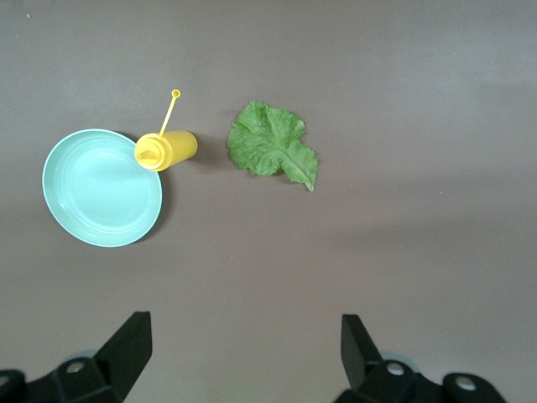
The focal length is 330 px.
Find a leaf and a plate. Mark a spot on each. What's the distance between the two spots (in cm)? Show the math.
Leaf: pixel (265, 146), depth ~ 52.9 cm
Plate: pixel (103, 197), depth ~ 55.6 cm
Offset in the image plane ~ 29.1 cm
Depth offset = 55.6 - 52.9 = 2.7 cm
Distance = sqrt(offset in the image plane**2 + depth offset**2) = sqrt(29.1**2 + 2.7**2) = 29.2 cm
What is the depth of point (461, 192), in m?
0.55
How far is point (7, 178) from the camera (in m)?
0.56
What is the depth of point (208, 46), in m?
0.50
